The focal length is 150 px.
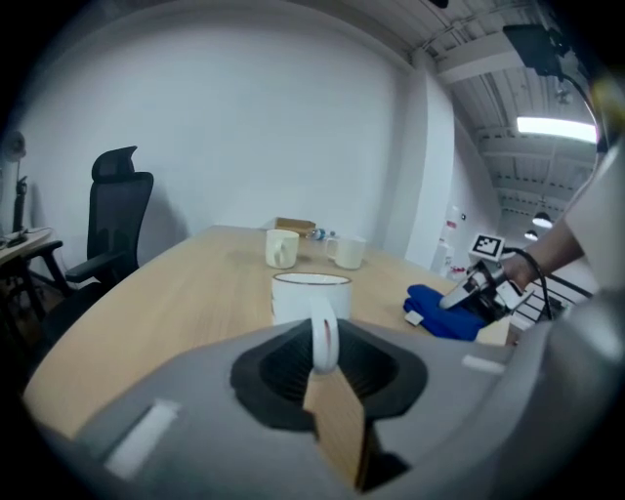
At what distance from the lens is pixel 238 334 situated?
0.161m

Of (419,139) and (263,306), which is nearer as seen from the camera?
(263,306)

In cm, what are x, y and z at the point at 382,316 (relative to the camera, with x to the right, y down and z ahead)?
(12.3, 12.7, 24.8)

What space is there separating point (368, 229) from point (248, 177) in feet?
2.987

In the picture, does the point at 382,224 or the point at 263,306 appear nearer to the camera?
the point at 263,306

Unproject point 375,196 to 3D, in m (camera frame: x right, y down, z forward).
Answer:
(0.450, -0.404, 1.049)

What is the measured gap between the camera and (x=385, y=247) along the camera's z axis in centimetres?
119.6

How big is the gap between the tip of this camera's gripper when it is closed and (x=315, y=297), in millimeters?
18

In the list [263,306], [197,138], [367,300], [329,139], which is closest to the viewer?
[263,306]

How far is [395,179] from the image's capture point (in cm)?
106.5

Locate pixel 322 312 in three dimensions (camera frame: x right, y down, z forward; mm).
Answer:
(4, 47, 105)

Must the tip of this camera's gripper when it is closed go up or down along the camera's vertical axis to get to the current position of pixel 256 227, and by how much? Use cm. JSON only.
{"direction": "up", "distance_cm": 18.8}

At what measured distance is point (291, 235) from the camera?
399 millimetres

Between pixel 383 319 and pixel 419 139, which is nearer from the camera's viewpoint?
pixel 383 319

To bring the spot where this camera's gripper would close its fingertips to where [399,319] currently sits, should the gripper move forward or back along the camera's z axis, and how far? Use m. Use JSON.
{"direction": "forward", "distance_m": 0.132}

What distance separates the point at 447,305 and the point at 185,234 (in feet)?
3.783

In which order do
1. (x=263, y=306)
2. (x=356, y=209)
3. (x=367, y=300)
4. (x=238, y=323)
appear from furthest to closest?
(x=356, y=209)
(x=367, y=300)
(x=263, y=306)
(x=238, y=323)

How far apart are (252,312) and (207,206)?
2.634 feet

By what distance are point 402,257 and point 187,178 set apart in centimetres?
151.5

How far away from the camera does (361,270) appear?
1.542 ft

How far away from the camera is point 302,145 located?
78.1cm

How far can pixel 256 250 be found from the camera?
0.476 meters

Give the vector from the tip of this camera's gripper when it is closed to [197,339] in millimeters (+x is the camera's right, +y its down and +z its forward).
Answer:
(-152, 56, 23)

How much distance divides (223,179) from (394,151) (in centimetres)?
125.6

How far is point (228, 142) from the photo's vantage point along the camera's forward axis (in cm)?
64.1

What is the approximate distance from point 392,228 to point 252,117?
1.257 meters

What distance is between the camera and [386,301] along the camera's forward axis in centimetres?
30.5
